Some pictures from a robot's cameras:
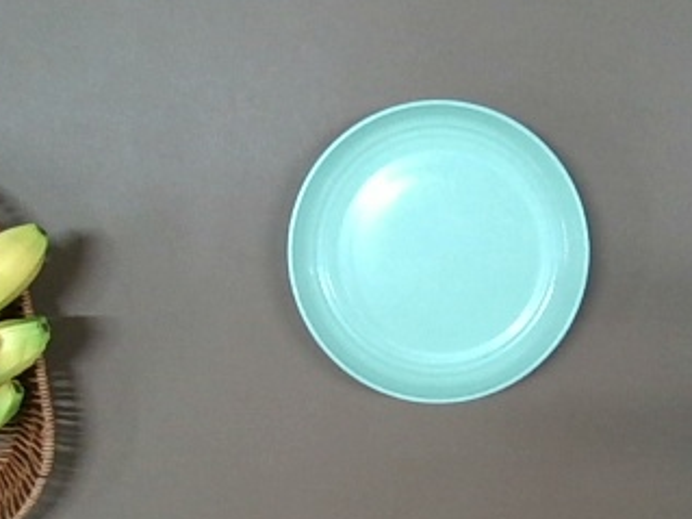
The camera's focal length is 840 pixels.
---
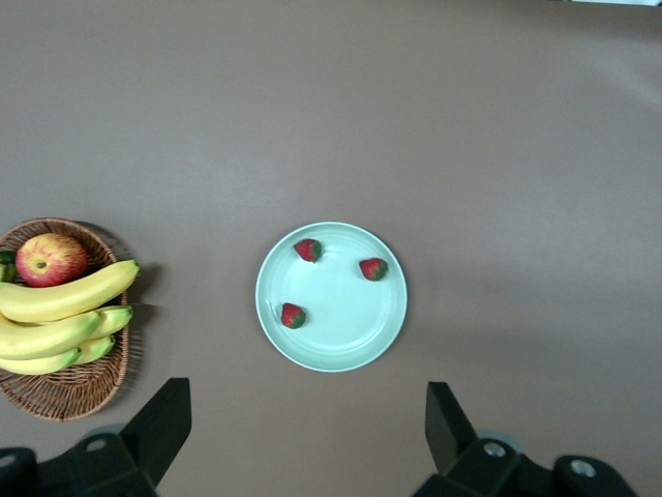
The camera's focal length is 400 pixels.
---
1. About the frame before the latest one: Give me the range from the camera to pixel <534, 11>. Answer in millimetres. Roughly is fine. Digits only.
563
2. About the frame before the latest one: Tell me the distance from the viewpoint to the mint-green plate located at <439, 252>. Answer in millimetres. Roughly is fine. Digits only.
578
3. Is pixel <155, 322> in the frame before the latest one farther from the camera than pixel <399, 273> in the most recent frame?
yep
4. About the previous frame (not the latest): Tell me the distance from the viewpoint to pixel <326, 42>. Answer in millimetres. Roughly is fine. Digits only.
582
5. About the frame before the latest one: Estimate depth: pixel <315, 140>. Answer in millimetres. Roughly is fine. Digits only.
588
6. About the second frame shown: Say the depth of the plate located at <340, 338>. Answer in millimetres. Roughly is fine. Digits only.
548
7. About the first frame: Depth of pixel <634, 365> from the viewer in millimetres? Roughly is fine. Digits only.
572
